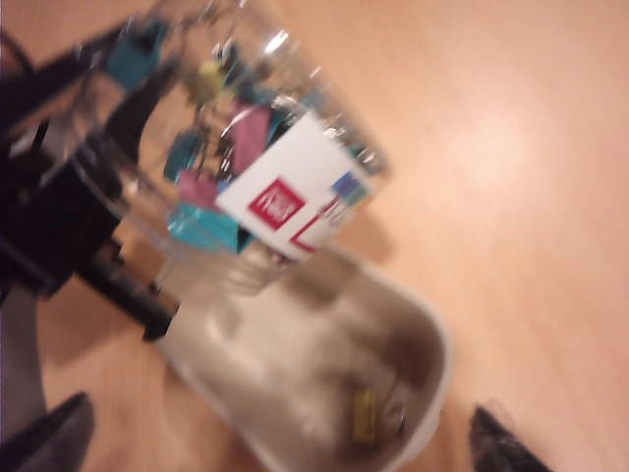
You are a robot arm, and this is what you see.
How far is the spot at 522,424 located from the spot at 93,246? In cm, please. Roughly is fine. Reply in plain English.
The 3D distance between the spot at 522,424 and the spot at 93,246 comes to 23 cm.
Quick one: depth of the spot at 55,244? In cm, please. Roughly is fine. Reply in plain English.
From where the picture was taken, the spot at 55,244 is about 16 cm away.
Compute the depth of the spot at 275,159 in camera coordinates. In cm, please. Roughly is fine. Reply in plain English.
The estimated depth of the spot at 275,159 from the camera is 13 cm.
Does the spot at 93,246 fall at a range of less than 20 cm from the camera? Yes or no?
yes
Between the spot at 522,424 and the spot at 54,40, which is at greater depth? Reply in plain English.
Measured from the camera, the farther of the spot at 522,424 and the spot at 54,40 is the spot at 54,40.
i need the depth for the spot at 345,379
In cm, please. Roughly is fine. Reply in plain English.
The spot at 345,379 sits 26 cm from the camera.
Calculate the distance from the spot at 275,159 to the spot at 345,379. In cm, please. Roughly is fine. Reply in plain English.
A straight line from the spot at 275,159 to the spot at 345,379 would be 17 cm long.
